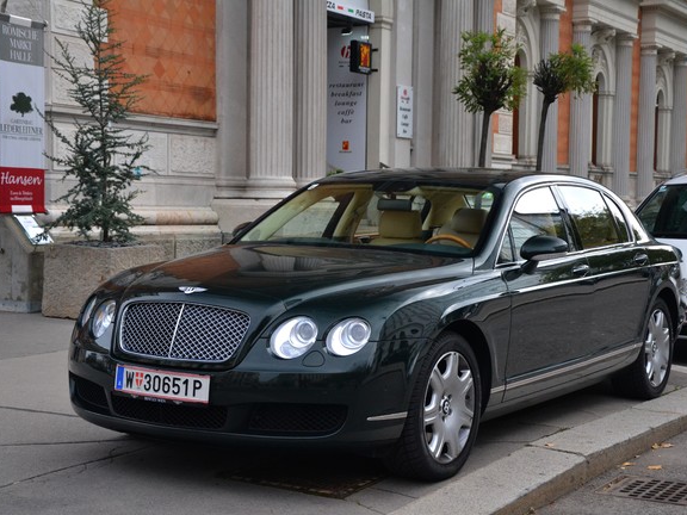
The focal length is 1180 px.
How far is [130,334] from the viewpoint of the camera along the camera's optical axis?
5641 millimetres

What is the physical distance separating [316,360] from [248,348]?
32cm

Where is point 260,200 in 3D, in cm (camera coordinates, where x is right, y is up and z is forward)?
(-119, 81, 1692)

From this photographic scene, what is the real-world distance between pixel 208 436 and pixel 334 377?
656 mm

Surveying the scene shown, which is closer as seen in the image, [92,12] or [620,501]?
[620,501]

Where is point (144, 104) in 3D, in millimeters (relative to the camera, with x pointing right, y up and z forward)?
(-2612, 2016, 15522)

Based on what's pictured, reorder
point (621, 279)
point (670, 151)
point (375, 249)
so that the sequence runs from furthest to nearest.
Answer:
point (670, 151) > point (621, 279) > point (375, 249)

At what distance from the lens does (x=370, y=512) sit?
204 inches

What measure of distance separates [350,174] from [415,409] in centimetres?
243

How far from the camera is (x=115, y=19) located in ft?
48.5

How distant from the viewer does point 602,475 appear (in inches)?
253

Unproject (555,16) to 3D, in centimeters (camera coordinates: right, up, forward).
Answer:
(504, 575, 2802)

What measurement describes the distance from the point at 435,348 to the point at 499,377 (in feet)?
2.49

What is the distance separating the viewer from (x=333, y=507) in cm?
523

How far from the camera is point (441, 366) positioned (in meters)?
5.72

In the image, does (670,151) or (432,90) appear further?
(670,151)

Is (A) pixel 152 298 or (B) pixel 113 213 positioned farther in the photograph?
(B) pixel 113 213

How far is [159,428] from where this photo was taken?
5464 mm

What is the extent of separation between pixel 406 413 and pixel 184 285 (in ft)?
4.03

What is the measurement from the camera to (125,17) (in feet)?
49.1

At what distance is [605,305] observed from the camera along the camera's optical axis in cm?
748

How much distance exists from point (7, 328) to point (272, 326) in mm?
6520

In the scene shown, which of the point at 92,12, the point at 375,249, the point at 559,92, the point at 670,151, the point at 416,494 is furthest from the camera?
the point at 670,151
